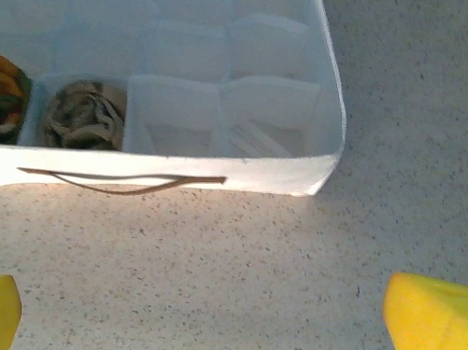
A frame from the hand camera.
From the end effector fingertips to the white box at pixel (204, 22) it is 28 cm.
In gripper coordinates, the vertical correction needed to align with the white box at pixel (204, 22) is 4 cm up.
